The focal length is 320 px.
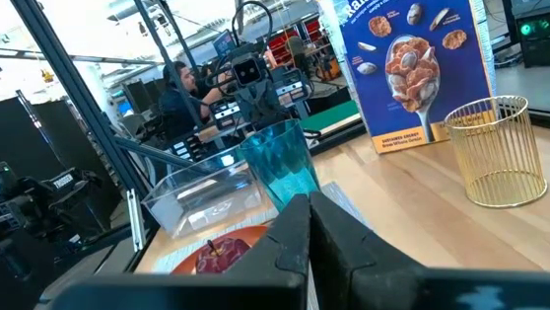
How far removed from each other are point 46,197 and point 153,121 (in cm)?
143.0

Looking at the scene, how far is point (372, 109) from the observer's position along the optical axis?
57.9 centimetres

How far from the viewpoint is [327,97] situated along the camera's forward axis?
296.6 centimetres

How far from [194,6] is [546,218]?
5578 millimetres

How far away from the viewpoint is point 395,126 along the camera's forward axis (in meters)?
0.572

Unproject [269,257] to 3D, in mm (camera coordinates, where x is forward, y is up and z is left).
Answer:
(63, -20, 1)

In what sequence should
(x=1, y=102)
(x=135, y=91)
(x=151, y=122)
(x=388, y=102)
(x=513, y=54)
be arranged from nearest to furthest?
(x=388, y=102) < (x=151, y=122) < (x=1, y=102) < (x=513, y=54) < (x=135, y=91)

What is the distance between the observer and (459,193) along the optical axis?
0.403m

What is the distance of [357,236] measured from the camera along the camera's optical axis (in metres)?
0.071

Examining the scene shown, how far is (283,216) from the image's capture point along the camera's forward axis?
84mm

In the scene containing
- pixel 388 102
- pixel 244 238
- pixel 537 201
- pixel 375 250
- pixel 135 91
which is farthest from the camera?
pixel 135 91

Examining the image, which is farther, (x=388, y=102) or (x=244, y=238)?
(x=388, y=102)

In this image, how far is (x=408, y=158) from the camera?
0.548 meters

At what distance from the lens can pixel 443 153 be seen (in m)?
0.512

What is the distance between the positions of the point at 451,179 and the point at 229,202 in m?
0.405

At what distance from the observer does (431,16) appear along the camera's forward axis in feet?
1.579

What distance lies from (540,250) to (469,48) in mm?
318

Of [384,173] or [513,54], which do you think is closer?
[384,173]

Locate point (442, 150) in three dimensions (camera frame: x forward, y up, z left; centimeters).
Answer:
(52.4, 0.7, -27.5)

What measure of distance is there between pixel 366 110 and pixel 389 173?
0.128 metres

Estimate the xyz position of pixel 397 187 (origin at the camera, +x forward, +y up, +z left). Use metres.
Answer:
(0.479, -0.048, -0.184)

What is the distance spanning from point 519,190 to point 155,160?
0.707 m

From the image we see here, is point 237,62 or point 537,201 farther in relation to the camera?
point 237,62
